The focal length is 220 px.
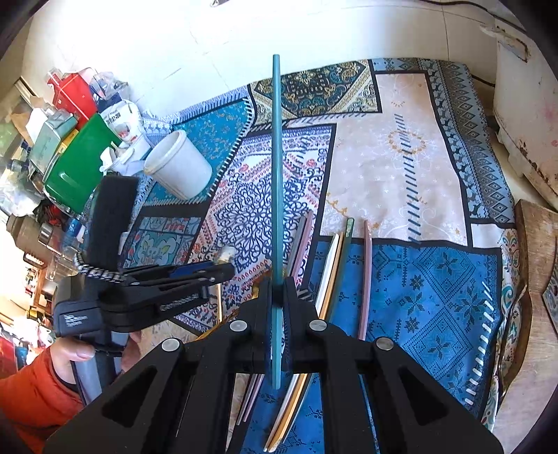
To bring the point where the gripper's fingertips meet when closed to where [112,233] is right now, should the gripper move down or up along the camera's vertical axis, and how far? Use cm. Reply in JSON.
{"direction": "up", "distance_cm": 3.5}

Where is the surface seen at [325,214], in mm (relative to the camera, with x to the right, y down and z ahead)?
(57, -18, 229)

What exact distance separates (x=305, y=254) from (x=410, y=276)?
0.106 metres

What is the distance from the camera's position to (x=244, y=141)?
1.204ft

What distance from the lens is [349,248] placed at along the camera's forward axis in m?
0.200

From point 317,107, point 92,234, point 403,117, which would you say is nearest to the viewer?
point 92,234

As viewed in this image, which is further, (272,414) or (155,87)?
(155,87)

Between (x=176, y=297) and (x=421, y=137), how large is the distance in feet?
1.087

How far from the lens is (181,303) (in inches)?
5.61

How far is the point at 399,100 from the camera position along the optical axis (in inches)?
9.99

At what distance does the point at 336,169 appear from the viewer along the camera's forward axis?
253 millimetres

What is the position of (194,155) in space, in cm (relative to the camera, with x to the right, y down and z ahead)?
(-12.5, -12.0, 31.1)

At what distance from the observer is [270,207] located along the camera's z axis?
267mm

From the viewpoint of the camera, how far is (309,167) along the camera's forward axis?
272 mm

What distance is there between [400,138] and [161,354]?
1.048 ft

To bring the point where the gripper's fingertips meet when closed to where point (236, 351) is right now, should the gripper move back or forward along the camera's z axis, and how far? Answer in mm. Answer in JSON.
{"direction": "back", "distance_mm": 61}

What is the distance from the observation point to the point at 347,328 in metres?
0.165

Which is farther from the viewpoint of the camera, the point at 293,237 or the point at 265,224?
the point at 265,224

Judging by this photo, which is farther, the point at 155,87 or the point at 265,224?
the point at 155,87

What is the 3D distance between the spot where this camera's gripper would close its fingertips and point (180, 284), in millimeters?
75

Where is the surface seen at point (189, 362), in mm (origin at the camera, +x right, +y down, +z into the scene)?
(-29, 46, 61)

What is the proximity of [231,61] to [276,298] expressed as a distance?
0.429 meters

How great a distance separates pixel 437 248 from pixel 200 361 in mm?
206

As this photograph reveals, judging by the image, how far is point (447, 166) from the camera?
18.8 cm

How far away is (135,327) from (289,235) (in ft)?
0.577

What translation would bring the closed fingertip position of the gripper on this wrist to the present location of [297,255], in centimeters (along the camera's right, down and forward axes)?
(2.4, -1.2, 8.8)

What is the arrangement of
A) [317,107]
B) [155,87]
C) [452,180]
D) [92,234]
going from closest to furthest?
[92,234] < [452,180] < [317,107] < [155,87]
